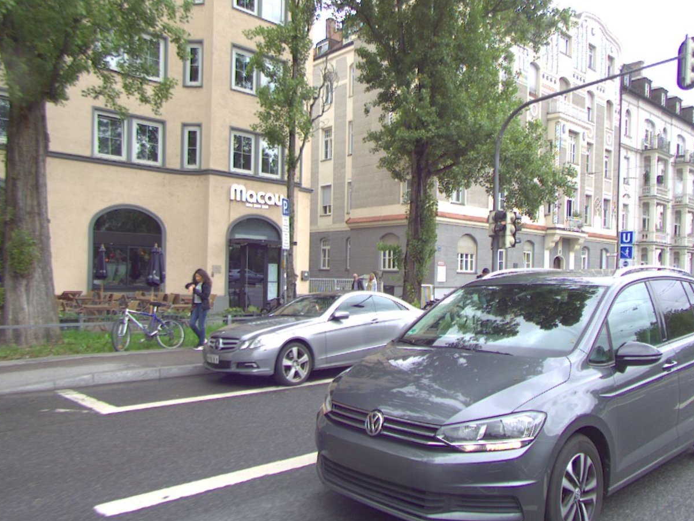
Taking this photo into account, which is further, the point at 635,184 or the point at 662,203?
the point at 662,203

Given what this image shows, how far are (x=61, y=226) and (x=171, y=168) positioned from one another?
435 centimetres

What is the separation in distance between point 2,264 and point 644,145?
50.6m

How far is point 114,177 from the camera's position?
19529mm

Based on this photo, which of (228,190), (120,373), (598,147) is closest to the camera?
(120,373)

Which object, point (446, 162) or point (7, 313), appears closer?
point (7, 313)

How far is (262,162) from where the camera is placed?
27.2 m

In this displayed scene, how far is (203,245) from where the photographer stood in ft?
68.7

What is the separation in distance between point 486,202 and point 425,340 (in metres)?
31.0

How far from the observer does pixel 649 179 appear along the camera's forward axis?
49301 mm

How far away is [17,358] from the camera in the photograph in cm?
938

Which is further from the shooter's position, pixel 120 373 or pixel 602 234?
pixel 602 234

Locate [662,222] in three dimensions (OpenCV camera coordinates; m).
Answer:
(28.25, -3.28, 52.62)

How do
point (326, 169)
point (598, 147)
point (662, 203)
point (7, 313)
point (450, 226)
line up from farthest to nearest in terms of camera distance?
point (662, 203), point (598, 147), point (326, 169), point (450, 226), point (7, 313)

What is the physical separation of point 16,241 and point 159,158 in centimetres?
1027

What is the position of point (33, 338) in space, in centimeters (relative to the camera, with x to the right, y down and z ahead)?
(-633, 150, 1126)

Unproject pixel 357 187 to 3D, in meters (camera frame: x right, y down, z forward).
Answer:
(0.66, -4.40, 36.03)

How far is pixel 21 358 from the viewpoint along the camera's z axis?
943 centimetres

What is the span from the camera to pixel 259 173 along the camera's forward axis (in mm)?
22438

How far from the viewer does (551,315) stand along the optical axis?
6288 mm

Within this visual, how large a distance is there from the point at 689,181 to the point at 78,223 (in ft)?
177

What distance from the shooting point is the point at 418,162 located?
722 inches

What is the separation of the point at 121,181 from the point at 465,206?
19.5m
